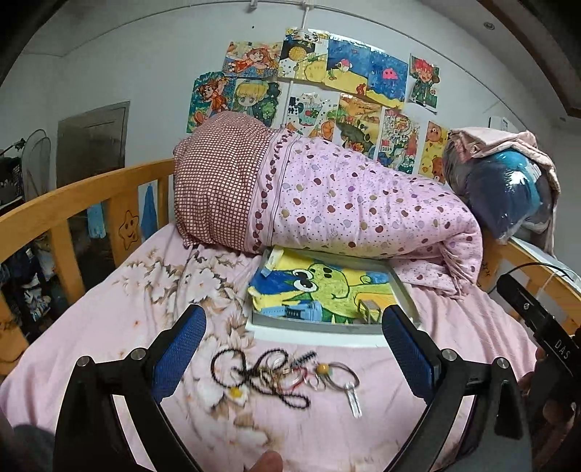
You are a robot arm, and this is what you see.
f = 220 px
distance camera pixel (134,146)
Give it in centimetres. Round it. 102cm
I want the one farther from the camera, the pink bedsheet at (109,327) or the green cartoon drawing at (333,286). the green cartoon drawing
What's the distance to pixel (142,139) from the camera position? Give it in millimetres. 1015mm
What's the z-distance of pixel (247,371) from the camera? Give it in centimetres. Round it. 29cm
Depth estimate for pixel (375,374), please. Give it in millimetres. 302mm
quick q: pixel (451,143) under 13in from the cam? no
